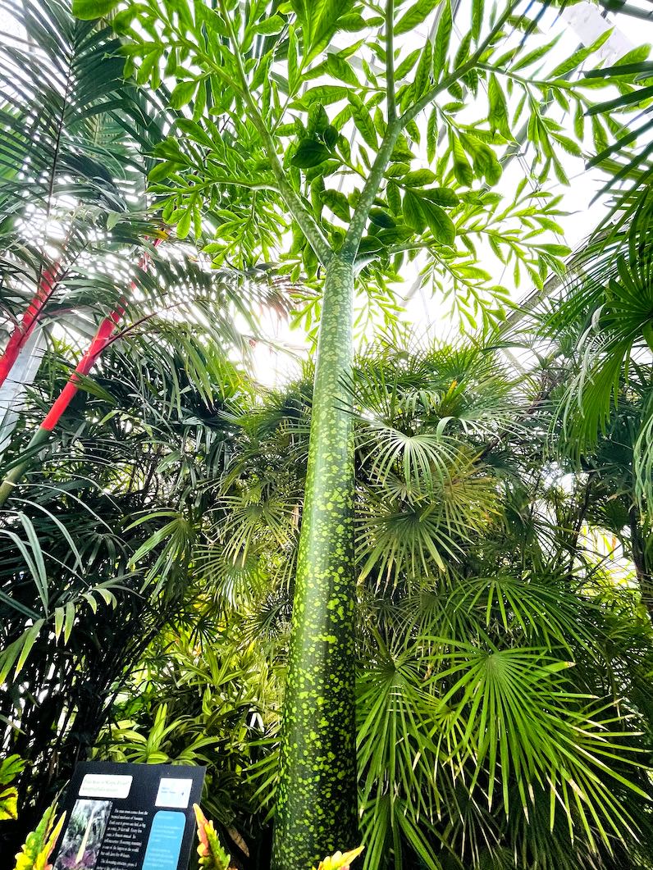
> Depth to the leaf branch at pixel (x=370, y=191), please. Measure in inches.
62.3in or so.
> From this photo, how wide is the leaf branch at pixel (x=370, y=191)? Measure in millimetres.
About 41mm.
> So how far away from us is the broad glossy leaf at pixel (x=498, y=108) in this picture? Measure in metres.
Roughly 1.612m.
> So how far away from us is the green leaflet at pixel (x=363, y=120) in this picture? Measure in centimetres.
About 160.0cm.
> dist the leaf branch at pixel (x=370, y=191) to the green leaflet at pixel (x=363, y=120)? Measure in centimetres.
Somewhere around 23.2cm.
